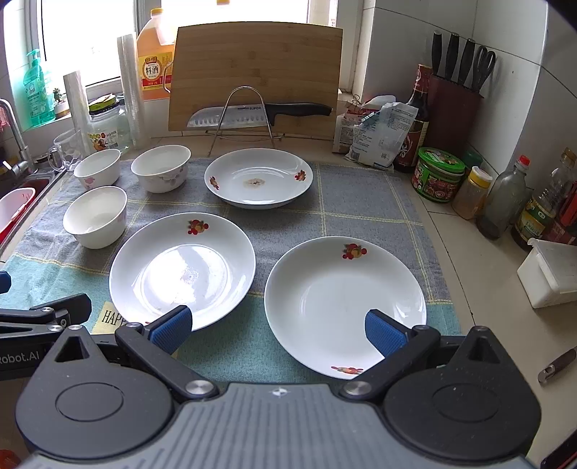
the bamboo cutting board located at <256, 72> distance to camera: 455 mm.
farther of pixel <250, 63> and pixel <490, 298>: Pixel <250, 63>.
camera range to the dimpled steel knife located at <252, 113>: 482 mm.
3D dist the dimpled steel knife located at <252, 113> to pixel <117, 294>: 406 mm.
